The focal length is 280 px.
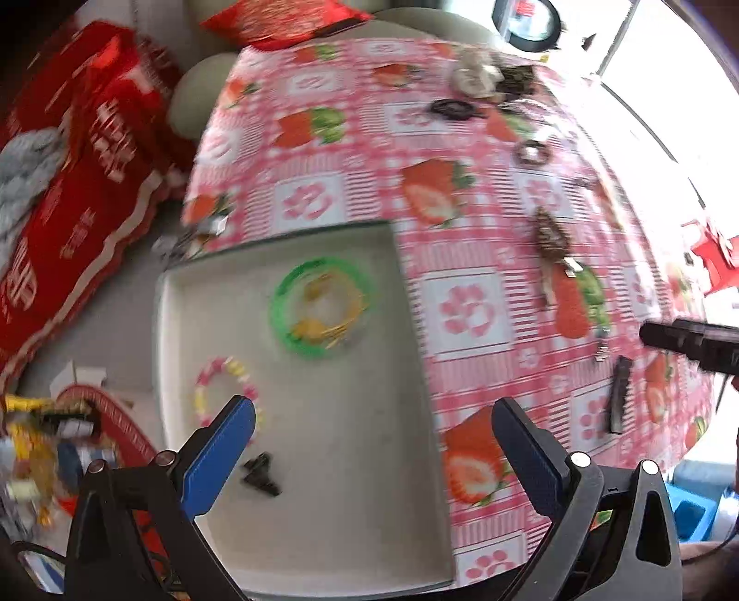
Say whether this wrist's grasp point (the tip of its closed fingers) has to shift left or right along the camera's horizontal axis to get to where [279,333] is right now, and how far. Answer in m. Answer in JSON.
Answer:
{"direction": "left", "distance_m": 0.070}

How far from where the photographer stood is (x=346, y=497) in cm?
18.6

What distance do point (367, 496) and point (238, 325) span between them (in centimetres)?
17.1

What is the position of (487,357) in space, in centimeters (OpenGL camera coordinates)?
(9.2, -3.3, -21.6)

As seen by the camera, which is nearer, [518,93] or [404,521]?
[404,521]

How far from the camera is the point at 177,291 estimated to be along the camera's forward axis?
219mm

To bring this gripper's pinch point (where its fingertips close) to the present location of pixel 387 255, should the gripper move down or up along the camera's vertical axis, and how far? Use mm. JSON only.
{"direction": "up", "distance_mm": 84}

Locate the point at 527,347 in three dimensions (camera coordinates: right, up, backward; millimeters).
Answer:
(132, -27, -217)

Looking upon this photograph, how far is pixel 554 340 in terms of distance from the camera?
218 millimetres

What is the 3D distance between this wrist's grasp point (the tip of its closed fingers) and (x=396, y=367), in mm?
81

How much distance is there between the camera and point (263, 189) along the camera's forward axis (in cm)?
25.8

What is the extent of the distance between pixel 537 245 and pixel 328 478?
279 mm

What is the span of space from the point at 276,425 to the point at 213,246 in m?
0.180

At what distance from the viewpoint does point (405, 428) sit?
0.653 ft

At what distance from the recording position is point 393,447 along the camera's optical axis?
7.70 inches

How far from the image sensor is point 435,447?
171 millimetres

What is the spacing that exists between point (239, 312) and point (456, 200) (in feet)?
0.725

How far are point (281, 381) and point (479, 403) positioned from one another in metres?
0.155

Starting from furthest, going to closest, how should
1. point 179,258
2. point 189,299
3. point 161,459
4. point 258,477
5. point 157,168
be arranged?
point 157,168
point 179,258
point 189,299
point 258,477
point 161,459

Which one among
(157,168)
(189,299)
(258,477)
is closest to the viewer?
(258,477)

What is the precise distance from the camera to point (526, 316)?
0.224 metres

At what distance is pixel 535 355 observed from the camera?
21.6 centimetres

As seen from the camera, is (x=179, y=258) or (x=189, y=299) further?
(x=179, y=258)

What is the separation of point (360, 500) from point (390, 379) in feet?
0.324

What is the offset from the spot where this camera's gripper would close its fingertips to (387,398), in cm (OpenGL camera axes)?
(1.1, -2.6, -7.4)

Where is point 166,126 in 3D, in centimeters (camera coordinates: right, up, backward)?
(-57.0, 52.3, -49.8)

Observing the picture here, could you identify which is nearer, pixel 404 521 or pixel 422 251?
pixel 404 521
